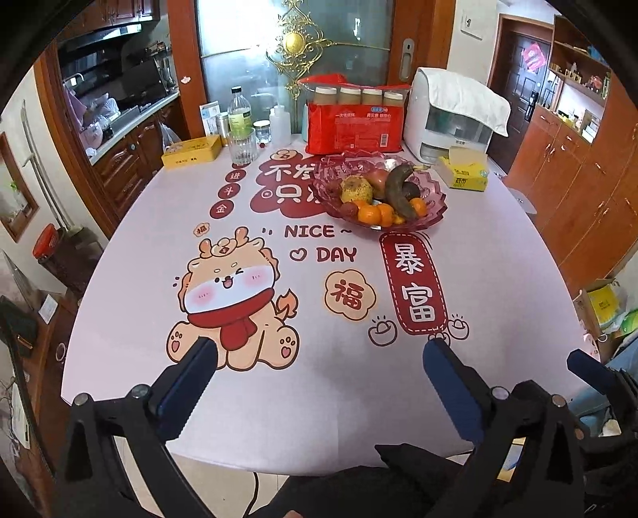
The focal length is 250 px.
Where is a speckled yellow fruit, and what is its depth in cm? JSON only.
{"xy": [356, 189], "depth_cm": 44.7}
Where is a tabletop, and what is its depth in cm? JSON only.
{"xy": [499, 259], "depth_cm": 42.9}
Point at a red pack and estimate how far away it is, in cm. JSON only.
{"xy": [353, 130], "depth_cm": 58.2}
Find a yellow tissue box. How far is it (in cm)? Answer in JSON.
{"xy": [465, 172], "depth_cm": 53.8}
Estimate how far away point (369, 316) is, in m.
0.358
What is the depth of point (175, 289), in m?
0.377
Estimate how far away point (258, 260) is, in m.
0.416
